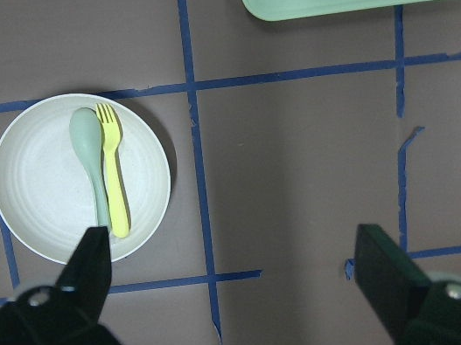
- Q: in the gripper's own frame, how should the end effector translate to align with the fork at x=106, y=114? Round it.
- Adjust 12 centimetres left and 0 centimetres up.
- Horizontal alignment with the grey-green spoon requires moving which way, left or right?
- I'd say left.
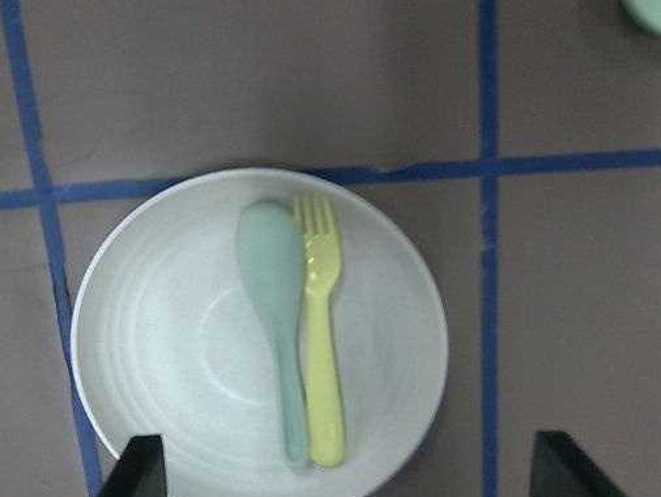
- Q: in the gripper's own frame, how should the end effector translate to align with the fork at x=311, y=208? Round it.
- Adjust 1 centimetre left and 5 centimetres up.
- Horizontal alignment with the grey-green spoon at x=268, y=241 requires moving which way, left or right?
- I'd say left.
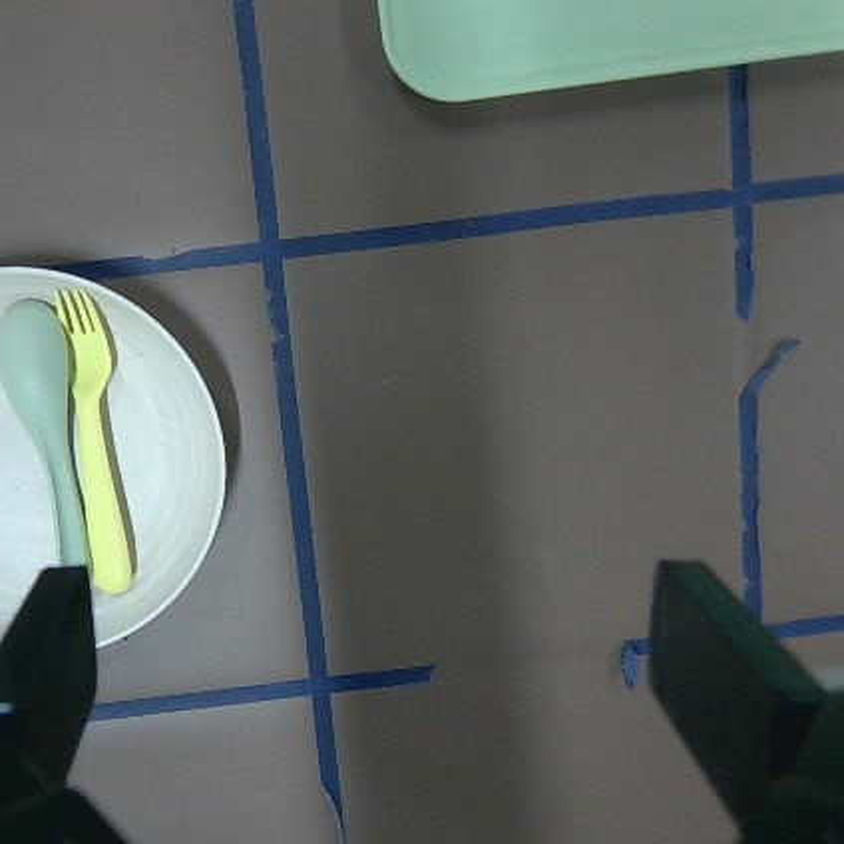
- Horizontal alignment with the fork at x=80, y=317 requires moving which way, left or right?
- I'd say left.
